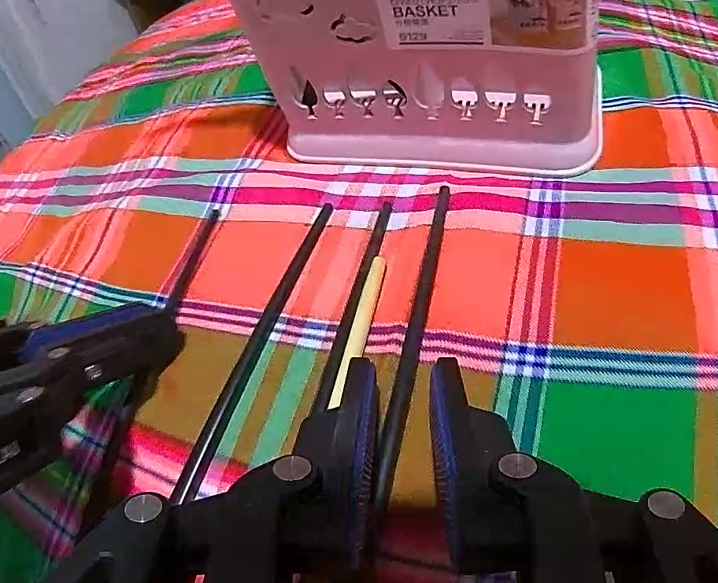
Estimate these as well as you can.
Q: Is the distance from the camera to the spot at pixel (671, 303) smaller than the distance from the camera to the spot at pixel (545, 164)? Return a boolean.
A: true
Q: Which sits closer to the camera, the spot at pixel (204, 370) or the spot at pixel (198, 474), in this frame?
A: the spot at pixel (198, 474)
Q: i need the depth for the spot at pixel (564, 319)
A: about 0.137 m
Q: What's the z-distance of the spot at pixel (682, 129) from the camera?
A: about 0.168 m
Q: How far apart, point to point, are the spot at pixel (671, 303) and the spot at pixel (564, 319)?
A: about 0.036 m
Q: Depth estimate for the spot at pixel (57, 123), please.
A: about 0.366 m
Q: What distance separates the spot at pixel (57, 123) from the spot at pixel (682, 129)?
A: about 0.473 m
